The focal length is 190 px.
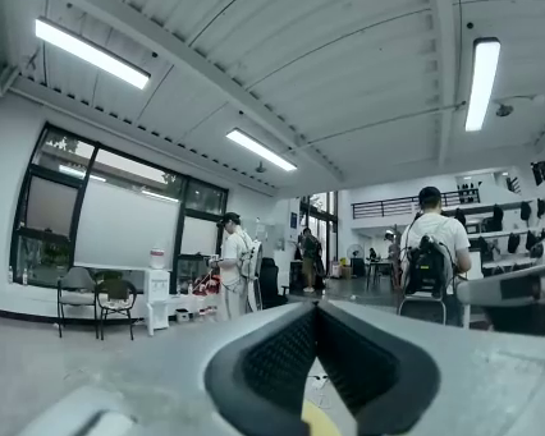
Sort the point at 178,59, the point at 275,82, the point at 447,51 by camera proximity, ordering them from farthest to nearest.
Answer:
the point at 275,82 → the point at 178,59 → the point at 447,51

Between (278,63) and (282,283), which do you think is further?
(282,283)

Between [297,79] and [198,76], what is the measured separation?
0.920 m

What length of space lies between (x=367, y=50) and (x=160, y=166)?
3489 millimetres

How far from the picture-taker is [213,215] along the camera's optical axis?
3998 mm

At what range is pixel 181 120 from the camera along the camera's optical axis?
8.033ft

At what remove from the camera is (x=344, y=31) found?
1.042 meters

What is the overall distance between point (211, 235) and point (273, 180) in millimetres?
1778

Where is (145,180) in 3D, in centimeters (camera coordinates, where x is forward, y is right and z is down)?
(307.6, -217.2, -59.0)

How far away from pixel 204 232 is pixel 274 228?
57.51 inches

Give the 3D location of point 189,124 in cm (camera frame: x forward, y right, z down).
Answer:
(253.1, -119.7, -128.1)

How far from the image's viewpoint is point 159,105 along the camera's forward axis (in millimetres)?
2145

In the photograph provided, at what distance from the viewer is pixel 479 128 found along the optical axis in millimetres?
1197

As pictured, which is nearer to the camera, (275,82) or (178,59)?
(178,59)

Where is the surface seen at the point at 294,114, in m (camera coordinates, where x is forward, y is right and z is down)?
(2.151, 0.239, -1.255)

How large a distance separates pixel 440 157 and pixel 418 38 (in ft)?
6.481

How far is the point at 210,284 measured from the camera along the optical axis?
3.591 meters

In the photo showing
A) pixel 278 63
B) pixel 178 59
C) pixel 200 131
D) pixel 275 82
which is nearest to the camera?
pixel 178 59

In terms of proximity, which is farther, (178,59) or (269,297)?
(269,297)

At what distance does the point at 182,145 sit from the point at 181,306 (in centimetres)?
262.5

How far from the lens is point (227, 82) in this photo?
1.649 meters

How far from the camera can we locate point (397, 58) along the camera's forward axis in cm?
112.8

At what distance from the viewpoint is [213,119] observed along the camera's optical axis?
240.1 cm
